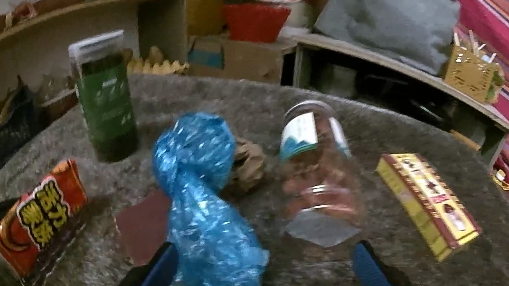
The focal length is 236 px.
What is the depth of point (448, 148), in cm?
27.9
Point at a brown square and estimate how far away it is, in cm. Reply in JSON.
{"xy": [145, 227], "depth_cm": 14.6}
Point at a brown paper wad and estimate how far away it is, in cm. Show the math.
Location: (248, 170)
Endpoints: (245, 192), (253, 142)
Span in pixels = √((253 − 245)² + (192 − 142)²) = 51 px
Real span ≈ 3.9 cm
Depth = focal length × real span / span in pixels = 236 × 3.9 / 51 = 18.0 cm
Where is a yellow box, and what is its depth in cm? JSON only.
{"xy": [428, 204], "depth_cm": 16.6}
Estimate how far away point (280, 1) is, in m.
0.692
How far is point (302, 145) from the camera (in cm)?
16.8
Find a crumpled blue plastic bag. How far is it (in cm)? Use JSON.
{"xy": [206, 212], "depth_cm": 12.6}
